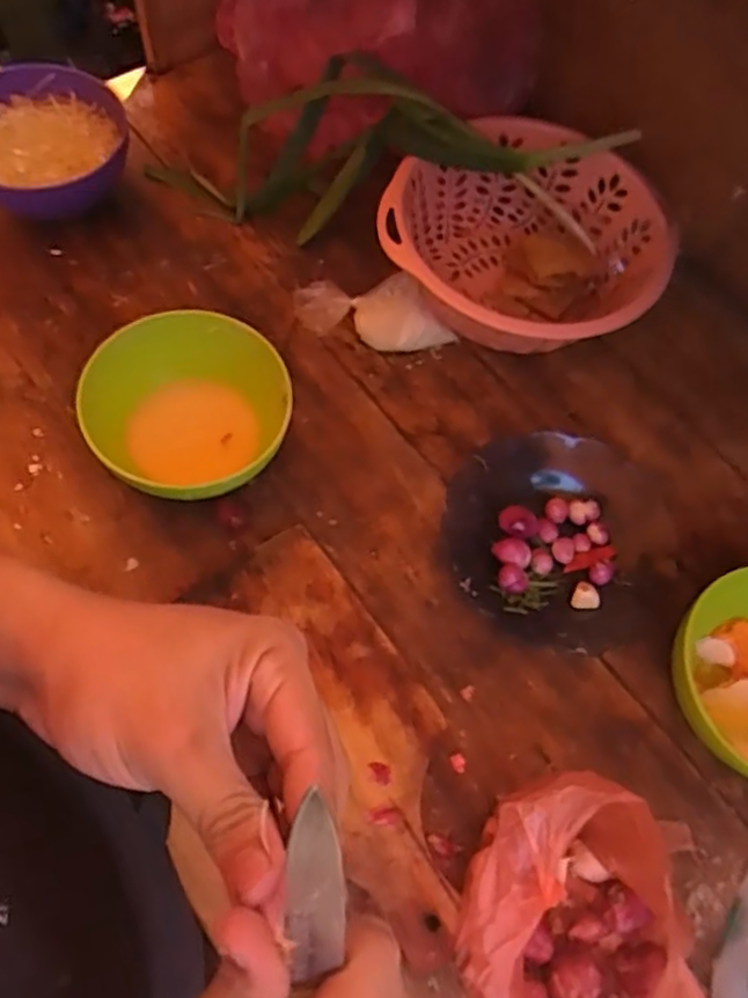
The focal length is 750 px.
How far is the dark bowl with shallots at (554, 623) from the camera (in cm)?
59.1
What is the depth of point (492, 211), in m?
0.621
